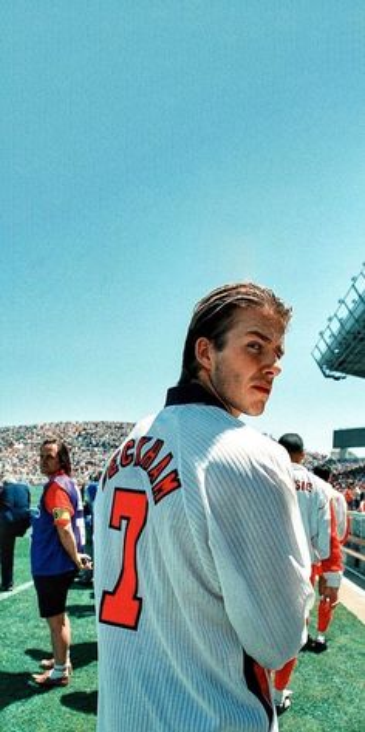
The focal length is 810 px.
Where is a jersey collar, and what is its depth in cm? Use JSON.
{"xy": [192, 395], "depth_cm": 154.9}
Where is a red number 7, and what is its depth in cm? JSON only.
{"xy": [127, 578], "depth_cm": 150.4}
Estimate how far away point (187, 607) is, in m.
1.392
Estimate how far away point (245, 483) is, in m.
1.362
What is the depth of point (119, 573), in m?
1.528
